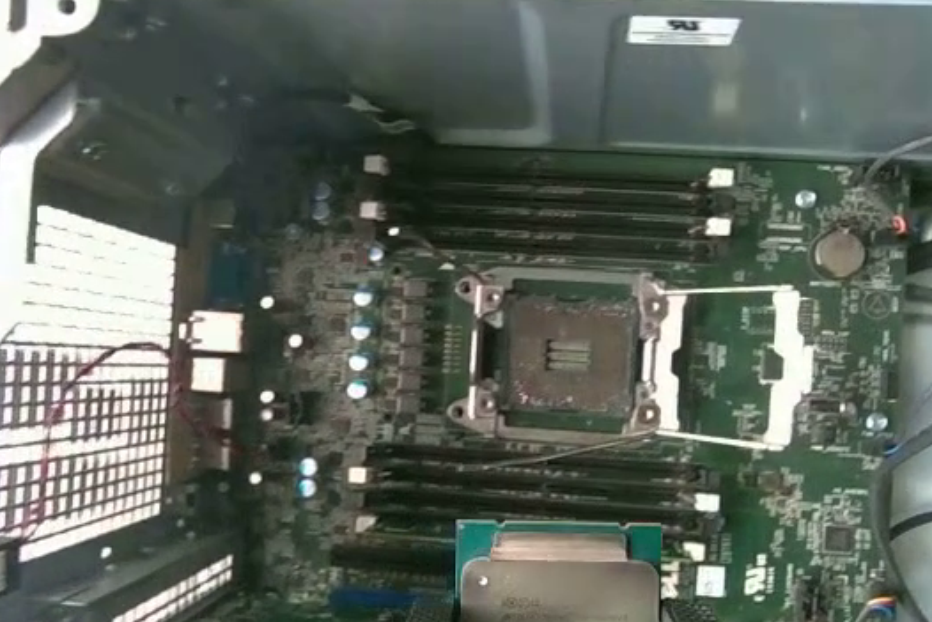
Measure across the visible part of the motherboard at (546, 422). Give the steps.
Physical span ≈ 28.8 cm
Opposite edges: (247, 409), (891, 439)
Apparent span = √((891 - 247)² + (439 - 409)²) = 645 px
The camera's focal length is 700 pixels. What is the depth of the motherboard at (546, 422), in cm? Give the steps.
Distance = focal length · physical span / apparent span = 700 · 28.8 / 645 = 31.3 cm
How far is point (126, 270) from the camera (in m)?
0.260
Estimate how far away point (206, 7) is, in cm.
20.8
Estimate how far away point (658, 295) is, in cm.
30.6
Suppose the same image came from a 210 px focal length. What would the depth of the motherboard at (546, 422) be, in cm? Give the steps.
Distance = focal length · physical span / apparent span = 210 · 28.8 / 645 = 9.4 cm
